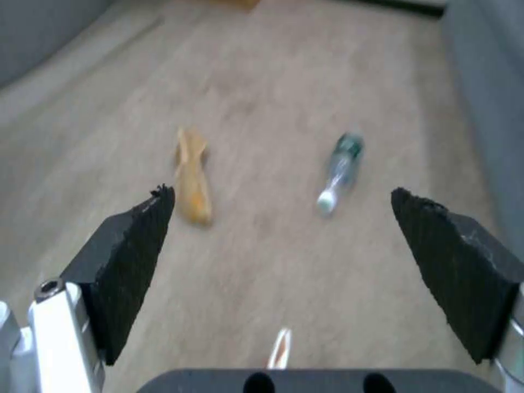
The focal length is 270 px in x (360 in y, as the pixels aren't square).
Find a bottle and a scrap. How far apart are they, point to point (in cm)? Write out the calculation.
Bottle: pixel (340, 172), depth ≈ 54.3 cm
Scrap: pixel (192, 186), depth ≈ 51.1 cm
Gap in the image plane ≈ 29.5 cm
Depth gap = 54.3 − 51.1 = 3.2 cm
Total distance = √(gap in the image plane² + depth gap²) = √(29.5² + 3.2²) = 29.7 cm
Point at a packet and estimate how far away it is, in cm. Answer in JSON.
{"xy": [279, 350], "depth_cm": 30.3}
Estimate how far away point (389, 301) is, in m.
0.444
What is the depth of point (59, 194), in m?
0.529
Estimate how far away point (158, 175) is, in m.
0.572
